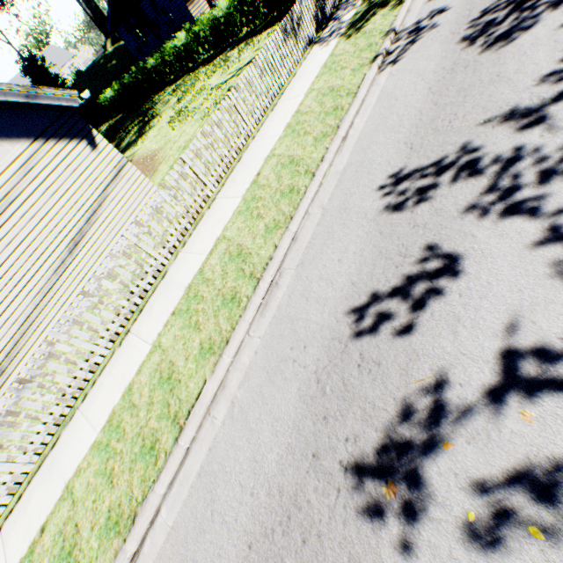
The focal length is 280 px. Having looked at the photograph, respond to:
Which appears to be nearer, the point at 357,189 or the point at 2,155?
the point at 357,189

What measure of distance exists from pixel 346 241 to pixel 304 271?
0.85 m

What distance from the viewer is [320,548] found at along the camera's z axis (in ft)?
9.19

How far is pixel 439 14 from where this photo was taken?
701 centimetres

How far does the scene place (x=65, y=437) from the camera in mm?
5613

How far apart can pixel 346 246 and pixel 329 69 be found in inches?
267

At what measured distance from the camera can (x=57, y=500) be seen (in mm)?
4816

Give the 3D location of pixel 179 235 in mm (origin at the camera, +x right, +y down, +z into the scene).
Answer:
(-2709, -1221, 7441)

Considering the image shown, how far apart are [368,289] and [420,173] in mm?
2263

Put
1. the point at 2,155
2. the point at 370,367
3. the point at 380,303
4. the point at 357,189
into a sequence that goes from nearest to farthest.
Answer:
1. the point at 370,367
2. the point at 380,303
3. the point at 357,189
4. the point at 2,155

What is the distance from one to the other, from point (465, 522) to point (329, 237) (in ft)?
12.8

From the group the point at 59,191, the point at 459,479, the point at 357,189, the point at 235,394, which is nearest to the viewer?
the point at 459,479

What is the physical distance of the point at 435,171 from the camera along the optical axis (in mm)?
4520

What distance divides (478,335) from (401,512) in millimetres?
1918

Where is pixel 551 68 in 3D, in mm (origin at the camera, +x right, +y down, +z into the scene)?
(4228, -3345, 4414)

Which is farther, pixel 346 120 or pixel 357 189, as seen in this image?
pixel 346 120

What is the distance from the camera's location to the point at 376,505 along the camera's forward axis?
9.03 feet

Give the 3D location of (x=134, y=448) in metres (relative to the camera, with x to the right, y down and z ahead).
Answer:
(-2.39, 2.70, 4.56)

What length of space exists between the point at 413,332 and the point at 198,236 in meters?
5.53

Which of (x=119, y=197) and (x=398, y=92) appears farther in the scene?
(x=119, y=197)

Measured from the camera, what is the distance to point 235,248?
6.03 metres

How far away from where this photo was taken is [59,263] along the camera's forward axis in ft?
26.1

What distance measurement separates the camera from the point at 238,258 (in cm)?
579
